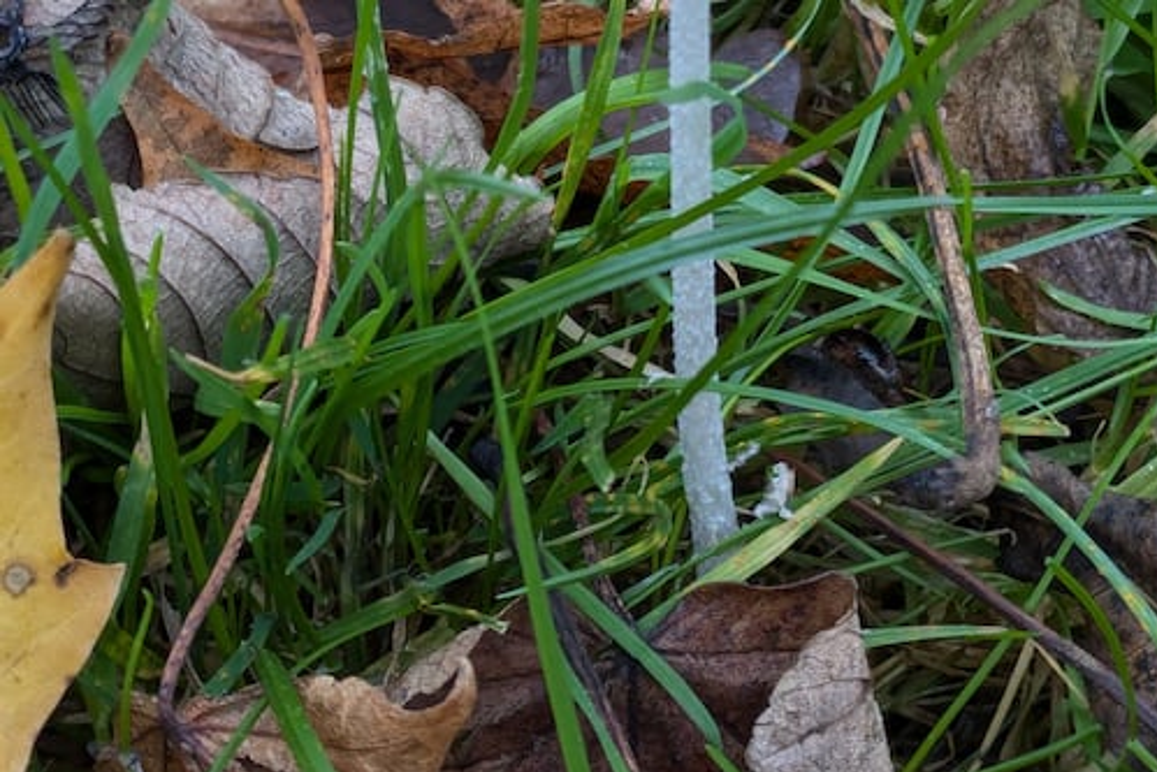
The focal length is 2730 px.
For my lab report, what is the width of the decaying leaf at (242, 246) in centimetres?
3.9 centimeters
